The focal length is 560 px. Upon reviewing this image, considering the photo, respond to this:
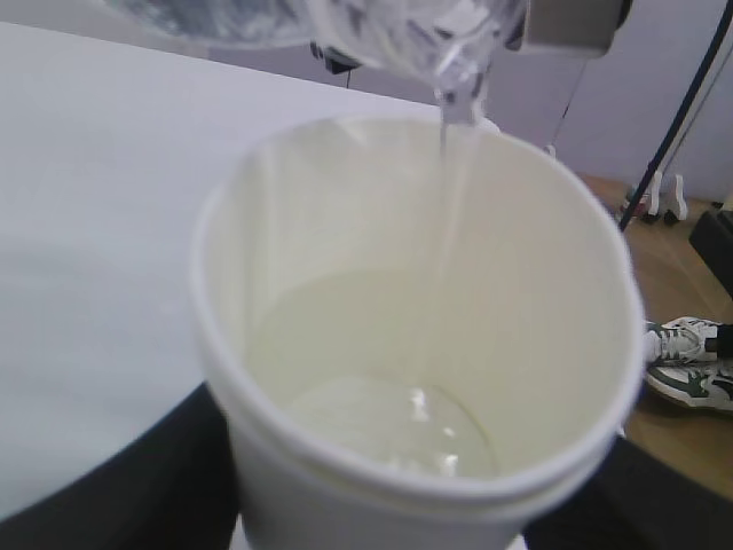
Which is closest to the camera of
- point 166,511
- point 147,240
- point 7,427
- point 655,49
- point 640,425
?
point 166,511

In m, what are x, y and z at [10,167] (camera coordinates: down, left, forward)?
(-0.050, 0.200, 0.320)

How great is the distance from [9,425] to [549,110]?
6.748 ft

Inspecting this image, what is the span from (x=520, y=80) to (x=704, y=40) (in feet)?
1.95

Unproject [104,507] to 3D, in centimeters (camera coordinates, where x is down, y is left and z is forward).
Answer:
(2.8, 3.0, 6.4)

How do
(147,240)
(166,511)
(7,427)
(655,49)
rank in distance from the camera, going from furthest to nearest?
(655,49)
(147,240)
(7,427)
(166,511)

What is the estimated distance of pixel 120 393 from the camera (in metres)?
0.22

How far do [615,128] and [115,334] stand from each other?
2.14 m

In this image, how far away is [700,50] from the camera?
188.2 cm

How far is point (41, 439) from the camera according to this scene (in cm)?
19.7

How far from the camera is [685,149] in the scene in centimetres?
211.1

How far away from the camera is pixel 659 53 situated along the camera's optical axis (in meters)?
1.89

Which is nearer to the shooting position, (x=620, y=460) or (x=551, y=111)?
(x=620, y=460)

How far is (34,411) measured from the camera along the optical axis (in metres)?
0.20

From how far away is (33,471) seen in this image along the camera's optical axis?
188 mm

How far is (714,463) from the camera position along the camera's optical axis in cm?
122.5

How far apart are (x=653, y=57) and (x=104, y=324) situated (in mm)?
2091

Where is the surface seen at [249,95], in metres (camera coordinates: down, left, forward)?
(-0.131, 0.096, 0.461)

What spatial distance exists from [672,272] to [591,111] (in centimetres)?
62.6

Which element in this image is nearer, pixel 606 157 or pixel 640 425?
pixel 640 425

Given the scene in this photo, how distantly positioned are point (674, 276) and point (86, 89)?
1.82 m

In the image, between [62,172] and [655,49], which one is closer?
[62,172]

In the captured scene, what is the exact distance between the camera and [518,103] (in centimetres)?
199.4
